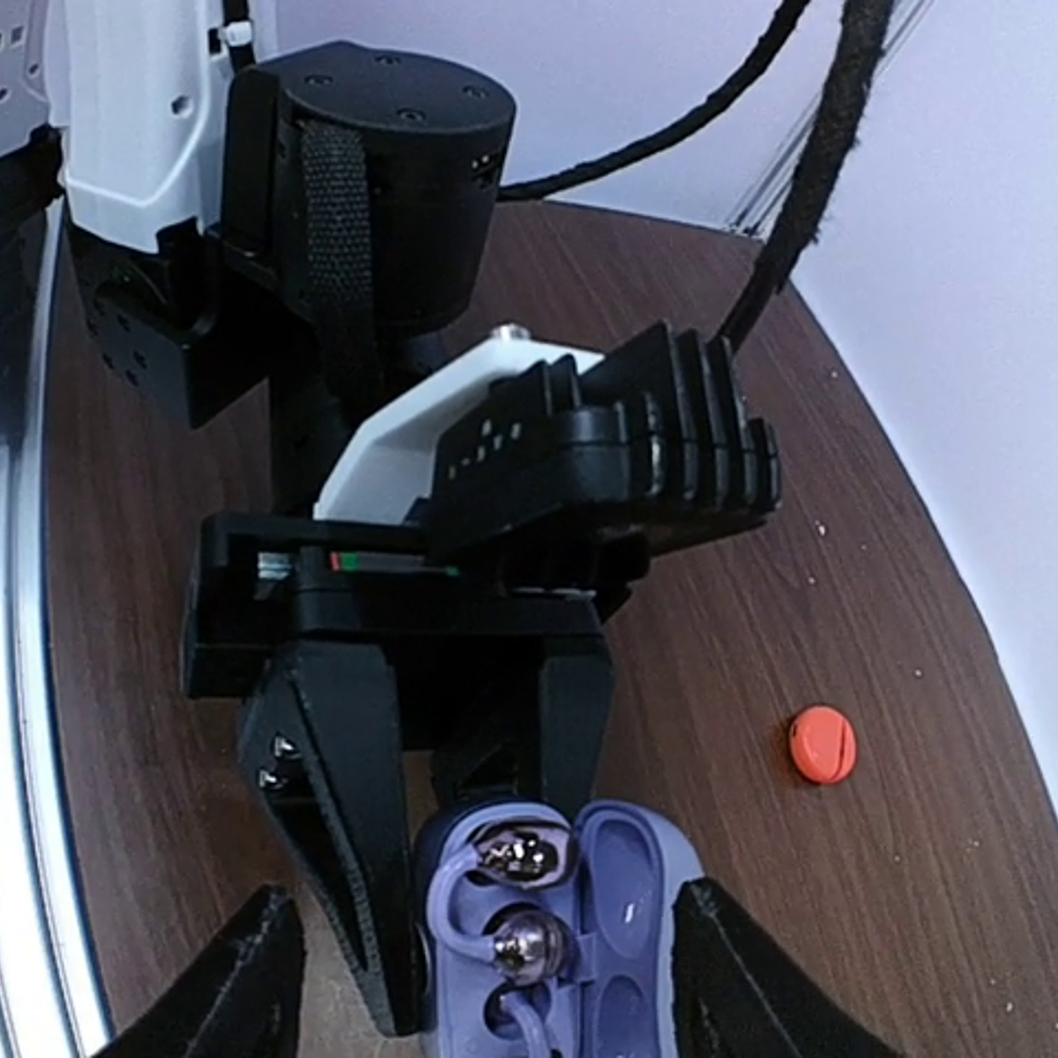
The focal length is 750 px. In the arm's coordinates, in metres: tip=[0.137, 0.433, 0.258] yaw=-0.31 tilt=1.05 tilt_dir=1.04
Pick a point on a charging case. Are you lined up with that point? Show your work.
Charging case: pixel (580, 997)
Where the gripper would land, going straight down: (434, 933)
Error right in the image ≈ 0.027 m
Error up in the image ≈ -0.011 m
Image right, in the arm's axes = (cos(yaw), sin(yaw)) = (cos(-0.31), sin(-0.31)) = (0.952, -0.305)
Image up, in the arm's axes = (-sin(yaw), cos(yaw)) = (0.305, 0.952)
Move = error right · image right + error up · image up = 0.027 · (0.952, -0.305) + (-0.011) · (0.305, 0.952) = (0.022, -0.019) m
Target = tip + move = (0.137, 0.433) + (0.022, -0.019) = (0.159, 0.414) m
Length of the move = √(0.022² + (-0.019)²) = 0.029 m
Lined up (within 0.02 m)? 0.029 ≥ 0.02, so no
